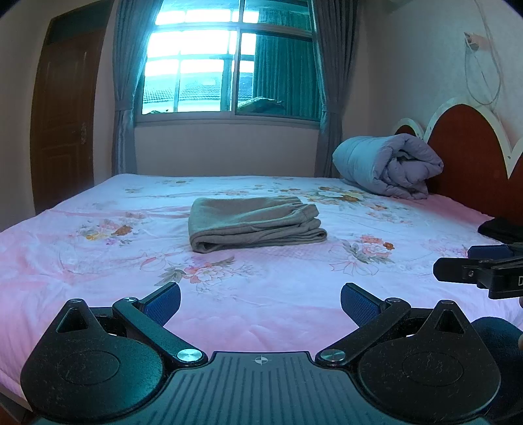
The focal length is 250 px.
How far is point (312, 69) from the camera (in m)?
1.89
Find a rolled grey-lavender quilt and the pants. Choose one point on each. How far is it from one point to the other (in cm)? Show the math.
Rolled grey-lavender quilt: pixel (388, 167), depth ≈ 107.3 cm
Pants: pixel (254, 223), depth ≈ 50.1 cm
Offset in the image plane ≈ 70.3 cm
Depth offset = 107.3 - 50.1 = 57.2 cm
Distance = √(offset in the image plane² + depth offset²) = √(70.3² + 57.2²) = 90.6 cm
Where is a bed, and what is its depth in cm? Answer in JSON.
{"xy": [98, 278], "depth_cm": 32.6}
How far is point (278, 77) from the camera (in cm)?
194.4
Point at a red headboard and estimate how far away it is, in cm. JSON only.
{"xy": [468, 163], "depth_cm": 92.2}
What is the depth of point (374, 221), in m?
0.70
